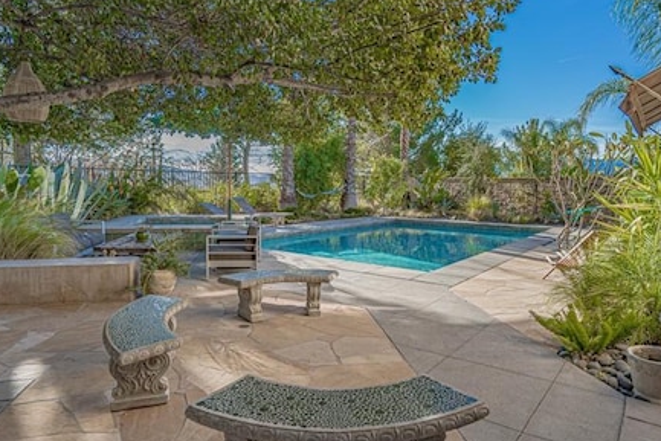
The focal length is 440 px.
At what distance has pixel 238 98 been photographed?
476 centimetres

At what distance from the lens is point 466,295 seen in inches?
241

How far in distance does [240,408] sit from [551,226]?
14.9m

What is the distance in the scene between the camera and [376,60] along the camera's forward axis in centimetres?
365

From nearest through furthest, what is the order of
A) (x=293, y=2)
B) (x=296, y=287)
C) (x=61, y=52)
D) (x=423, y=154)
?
(x=293, y=2), (x=61, y=52), (x=296, y=287), (x=423, y=154)

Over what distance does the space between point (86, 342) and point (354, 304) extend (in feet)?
9.90

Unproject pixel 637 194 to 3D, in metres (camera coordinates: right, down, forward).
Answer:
(3.60, -0.31, 5.23)

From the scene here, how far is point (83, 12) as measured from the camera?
3.37 meters

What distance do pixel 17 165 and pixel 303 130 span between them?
7.52m

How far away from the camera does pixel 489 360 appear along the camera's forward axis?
12.6 feet

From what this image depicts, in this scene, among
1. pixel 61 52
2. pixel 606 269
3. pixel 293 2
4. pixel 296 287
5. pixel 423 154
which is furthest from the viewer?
pixel 423 154

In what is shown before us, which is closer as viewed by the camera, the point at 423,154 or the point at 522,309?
the point at 522,309

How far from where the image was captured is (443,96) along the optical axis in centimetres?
437

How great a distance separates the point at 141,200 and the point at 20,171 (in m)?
2.90

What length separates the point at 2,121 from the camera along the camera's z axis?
4.23m

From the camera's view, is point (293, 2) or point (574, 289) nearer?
point (293, 2)

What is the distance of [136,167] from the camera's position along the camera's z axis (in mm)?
12185

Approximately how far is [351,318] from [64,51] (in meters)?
3.85

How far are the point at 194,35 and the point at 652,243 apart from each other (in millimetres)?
4837

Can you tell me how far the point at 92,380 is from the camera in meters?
3.22

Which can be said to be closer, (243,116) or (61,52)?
(61,52)

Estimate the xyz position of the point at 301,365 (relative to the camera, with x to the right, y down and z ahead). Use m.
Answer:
(-0.25, 1.21, 3.66)

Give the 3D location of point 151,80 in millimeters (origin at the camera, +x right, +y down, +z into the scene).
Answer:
(-1445, -1133, 3475)
